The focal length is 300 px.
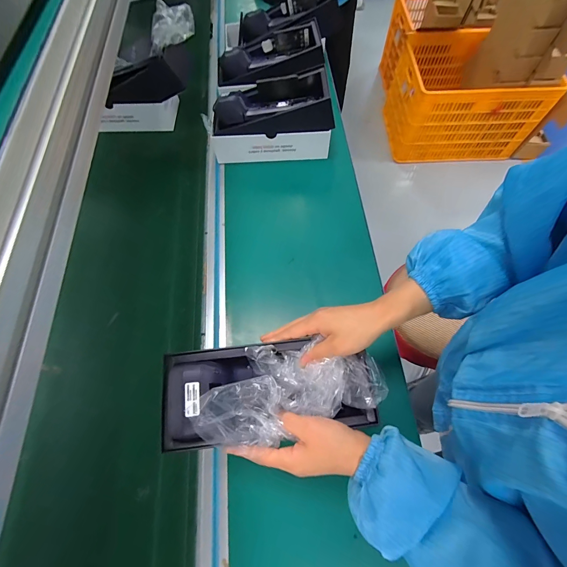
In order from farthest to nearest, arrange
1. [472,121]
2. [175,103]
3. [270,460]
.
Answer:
[472,121] > [175,103] > [270,460]

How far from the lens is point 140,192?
0.706 metres

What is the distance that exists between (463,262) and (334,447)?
0.793 feet

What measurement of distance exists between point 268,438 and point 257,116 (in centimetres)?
59.5

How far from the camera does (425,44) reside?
149.2 cm

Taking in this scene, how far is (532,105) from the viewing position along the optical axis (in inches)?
54.70

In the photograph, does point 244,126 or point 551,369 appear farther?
point 244,126

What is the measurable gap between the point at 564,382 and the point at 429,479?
0.500 feet

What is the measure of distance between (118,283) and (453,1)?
2.325 m

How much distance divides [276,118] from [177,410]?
22.38 inches

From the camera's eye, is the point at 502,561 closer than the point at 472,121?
Yes

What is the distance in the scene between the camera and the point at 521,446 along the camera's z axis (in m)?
0.203

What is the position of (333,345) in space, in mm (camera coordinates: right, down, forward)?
(59, 74, 359)

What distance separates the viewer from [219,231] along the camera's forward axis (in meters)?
0.640

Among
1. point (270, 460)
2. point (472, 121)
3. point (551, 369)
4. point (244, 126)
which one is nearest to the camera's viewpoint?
point (551, 369)

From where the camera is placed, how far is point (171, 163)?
0.726 m

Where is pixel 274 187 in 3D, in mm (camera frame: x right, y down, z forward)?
(-22, -242, 759)

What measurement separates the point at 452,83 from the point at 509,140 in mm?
449

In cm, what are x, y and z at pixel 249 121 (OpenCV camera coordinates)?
(-7.2, -34.0, 63.1)

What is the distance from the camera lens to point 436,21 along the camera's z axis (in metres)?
1.598

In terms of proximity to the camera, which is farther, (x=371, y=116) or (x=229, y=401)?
(x=371, y=116)

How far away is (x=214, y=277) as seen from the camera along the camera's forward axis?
0.611 m

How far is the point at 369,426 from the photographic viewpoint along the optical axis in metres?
0.357
